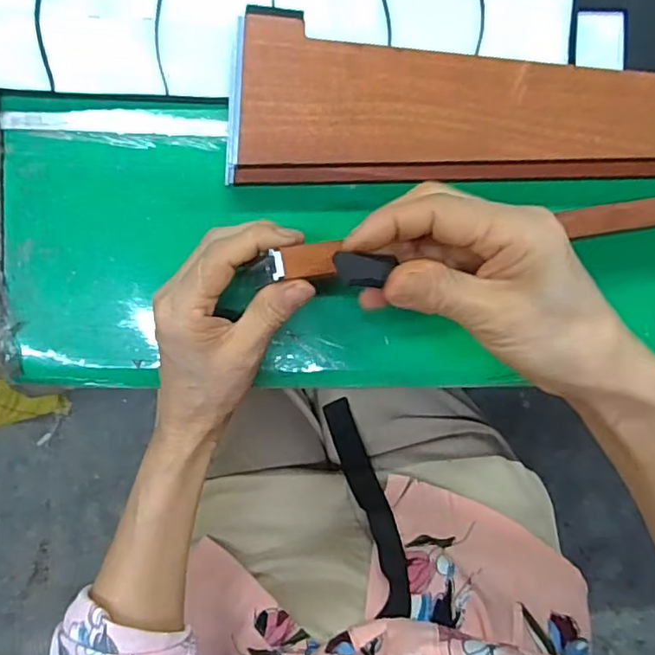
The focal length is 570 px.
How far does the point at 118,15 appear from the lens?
32.4 centimetres

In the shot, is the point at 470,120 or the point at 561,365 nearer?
the point at 561,365

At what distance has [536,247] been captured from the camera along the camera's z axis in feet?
0.736

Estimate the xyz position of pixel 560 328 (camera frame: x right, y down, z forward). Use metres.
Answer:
(0.089, 0.000, 0.230)

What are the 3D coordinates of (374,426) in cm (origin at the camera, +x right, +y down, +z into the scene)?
(3.9, 8.6, 50.1)

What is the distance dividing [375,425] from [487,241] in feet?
0.986

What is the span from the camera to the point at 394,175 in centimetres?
34.2

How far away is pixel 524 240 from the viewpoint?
0.223 metres

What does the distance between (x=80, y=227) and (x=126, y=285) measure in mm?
43

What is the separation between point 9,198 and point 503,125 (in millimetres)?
290

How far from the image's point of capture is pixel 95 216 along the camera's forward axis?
0.326 metres

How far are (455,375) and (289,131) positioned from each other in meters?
0.178

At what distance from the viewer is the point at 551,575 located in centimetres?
41.4

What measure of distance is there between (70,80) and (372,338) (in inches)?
9.22

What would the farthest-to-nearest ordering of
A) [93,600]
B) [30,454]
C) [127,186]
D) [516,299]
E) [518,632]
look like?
[30,454]
[518,632]
[127,186]
[93,600]
[516,299]

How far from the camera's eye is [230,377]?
0.283m

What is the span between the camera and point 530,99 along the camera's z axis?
1.124 ft

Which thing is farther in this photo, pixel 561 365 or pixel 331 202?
pixel 331 202

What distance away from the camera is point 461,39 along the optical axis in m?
0.367

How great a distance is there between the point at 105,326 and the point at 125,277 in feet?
0.105

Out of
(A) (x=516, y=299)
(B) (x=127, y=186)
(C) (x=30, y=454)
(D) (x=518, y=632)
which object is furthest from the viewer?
(C) (x=30, y=454)

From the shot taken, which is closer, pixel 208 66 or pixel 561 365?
pixel 561 365

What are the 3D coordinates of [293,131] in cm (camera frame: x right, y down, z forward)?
(-2.0, -10.9, 31.6)
